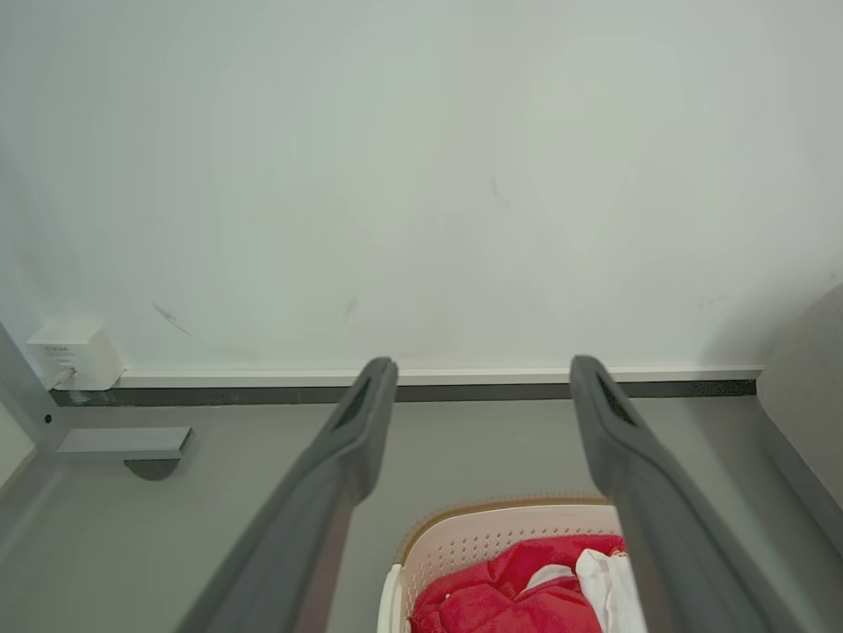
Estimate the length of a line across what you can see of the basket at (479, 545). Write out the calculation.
True span ≈ 22.2 cm
Edge pixels: (382, 591), (588, 495)
Span in the image = √((588 - 382)² + (591 - 495)²) = 227 px
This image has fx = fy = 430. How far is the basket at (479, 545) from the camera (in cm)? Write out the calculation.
Depth = focal length · true span / span in the image = 430 · 22.2 / 227 = 42.1 cm
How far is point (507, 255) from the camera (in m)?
0.608
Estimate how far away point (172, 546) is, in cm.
52.6
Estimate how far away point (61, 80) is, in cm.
43.9
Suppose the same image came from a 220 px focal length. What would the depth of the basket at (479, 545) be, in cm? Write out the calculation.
Depth = focal length · true span / span in the image = 220 · 22.2 / 227 = 21.5 cm
